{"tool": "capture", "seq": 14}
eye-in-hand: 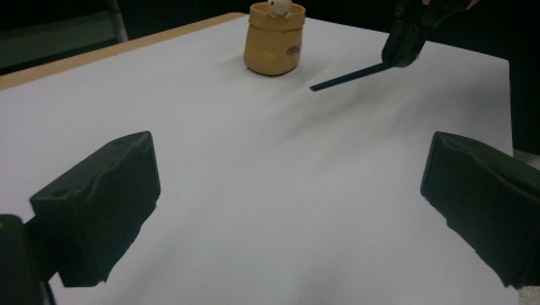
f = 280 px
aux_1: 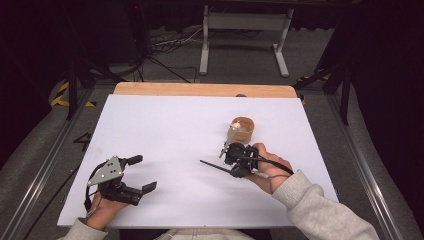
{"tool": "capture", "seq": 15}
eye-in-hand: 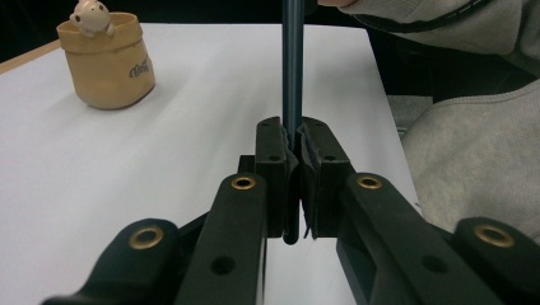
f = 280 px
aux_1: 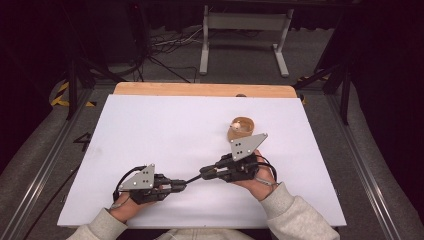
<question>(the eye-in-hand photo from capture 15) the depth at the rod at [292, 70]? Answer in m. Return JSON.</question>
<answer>{"answer_m": 0.096}</answer>
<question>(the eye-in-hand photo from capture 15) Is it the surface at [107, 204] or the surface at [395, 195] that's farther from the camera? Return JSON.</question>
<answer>{"answer": "surface at [107, 204]"}</answer>
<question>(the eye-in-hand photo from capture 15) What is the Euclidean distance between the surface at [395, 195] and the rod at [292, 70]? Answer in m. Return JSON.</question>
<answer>{"answer_m": 0.053}</answer>
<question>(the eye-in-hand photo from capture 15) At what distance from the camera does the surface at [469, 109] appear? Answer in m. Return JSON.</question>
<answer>{"answer_m": 0.271}</answer>
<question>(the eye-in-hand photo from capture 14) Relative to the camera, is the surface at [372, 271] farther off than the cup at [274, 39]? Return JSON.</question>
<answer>{"answer": false}</answer>
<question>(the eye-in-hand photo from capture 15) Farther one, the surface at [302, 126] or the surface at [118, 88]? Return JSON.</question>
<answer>{"answer": "surface at [118, 88]"}</answer>
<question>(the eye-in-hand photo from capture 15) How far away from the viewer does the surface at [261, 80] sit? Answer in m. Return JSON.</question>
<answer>{"answer_m": 0.340}</answer>
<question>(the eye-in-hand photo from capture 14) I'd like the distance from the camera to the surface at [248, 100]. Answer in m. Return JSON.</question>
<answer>{"answer_m": 0.321}</answer>
